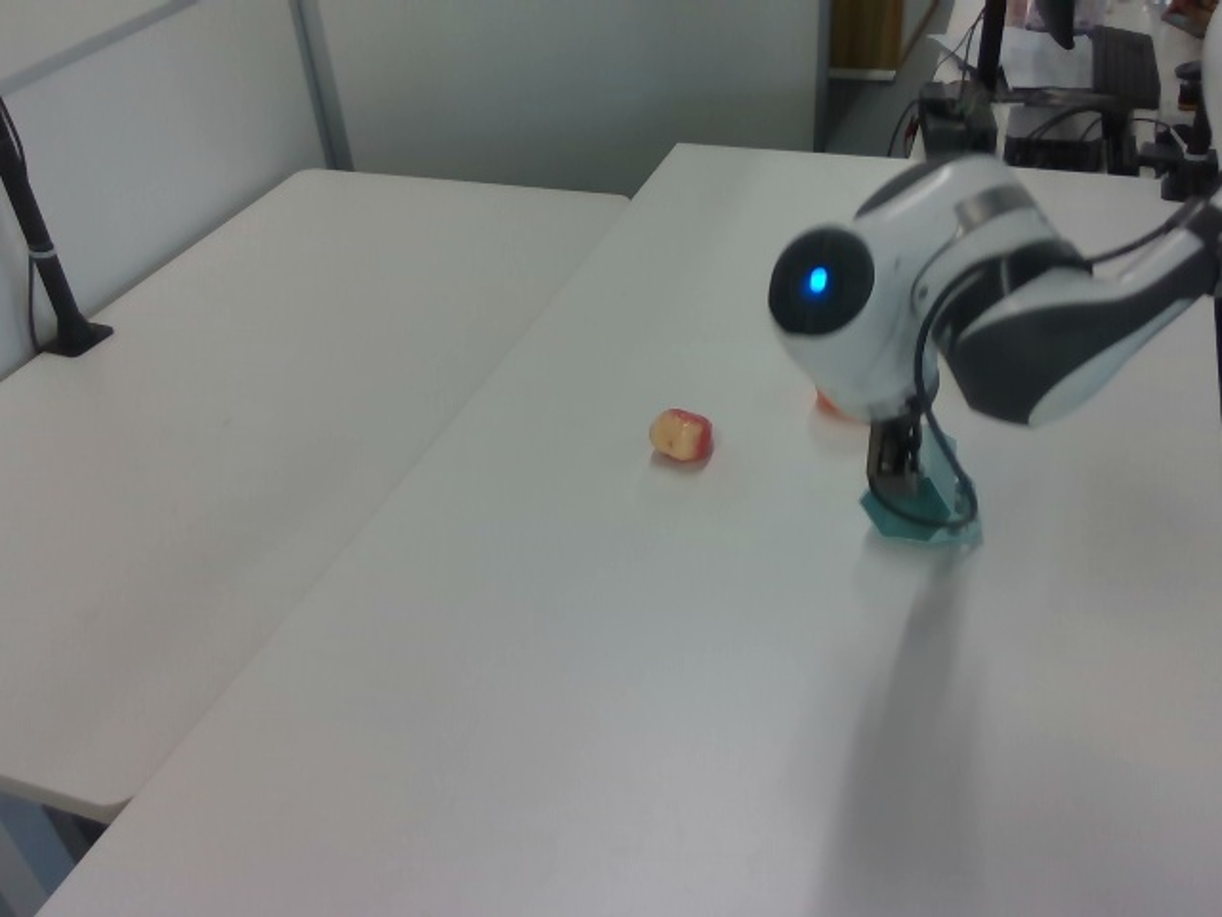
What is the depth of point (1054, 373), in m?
0.68
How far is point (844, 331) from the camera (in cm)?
70.1
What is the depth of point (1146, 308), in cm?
67.9
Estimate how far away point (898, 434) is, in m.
0.91
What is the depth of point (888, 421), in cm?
88.1
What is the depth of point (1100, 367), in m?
0.68
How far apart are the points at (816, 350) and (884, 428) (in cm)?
20.2
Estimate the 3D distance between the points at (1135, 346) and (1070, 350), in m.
0.05
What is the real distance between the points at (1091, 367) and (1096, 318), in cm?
2.9
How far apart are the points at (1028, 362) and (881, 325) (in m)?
0.09
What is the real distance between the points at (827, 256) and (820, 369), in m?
0.08
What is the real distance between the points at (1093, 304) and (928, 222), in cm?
10.7
